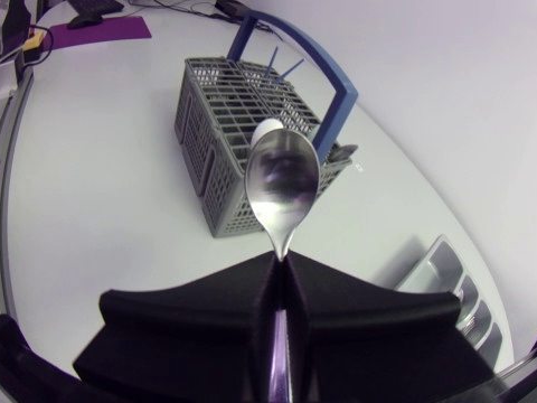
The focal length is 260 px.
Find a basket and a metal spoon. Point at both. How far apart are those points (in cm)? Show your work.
Basket: pixel (231, 96), depth ≈ 27.9 cm
Metal spoon: pixel (283, 166), depth ≈ 9.3 cm
Offset across the image ≈ 11.7 cm
Depth offset = 27.9 - 9.3 = 18.6 cm
Total distance = √(offset across the image² + depth offset²) = √(11.7² + 18.6²) = 22.0 cm
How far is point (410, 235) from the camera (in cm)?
45.4
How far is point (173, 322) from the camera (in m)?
0.038
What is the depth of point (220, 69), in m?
0.308
